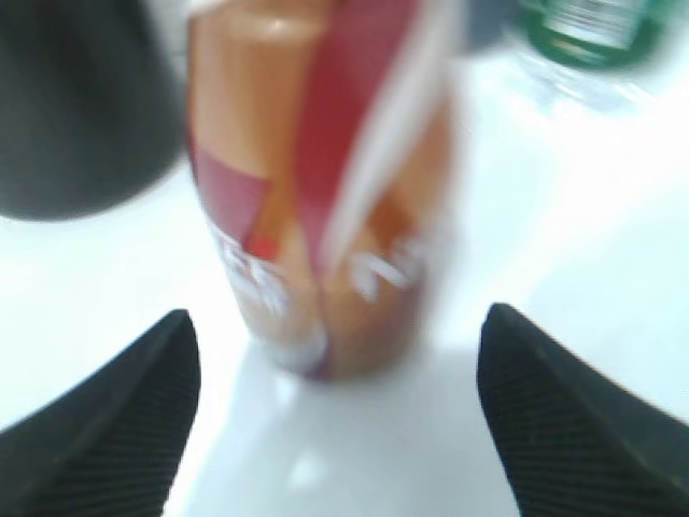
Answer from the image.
Point x=230, y=399 is how far from the camera?
[A] 24 in
[B] 11 in
[C] 5 in
[C]
Which is further off, point x=10, y=476 or point x=525, y=116?
[A] point x=10, y=476
[B] point x=525, y=116
[B]
What's the depth to point x=463, y=321?
[A] 6 in
[B] 11 in
[C] 16 in
[D] 8 in
[A]
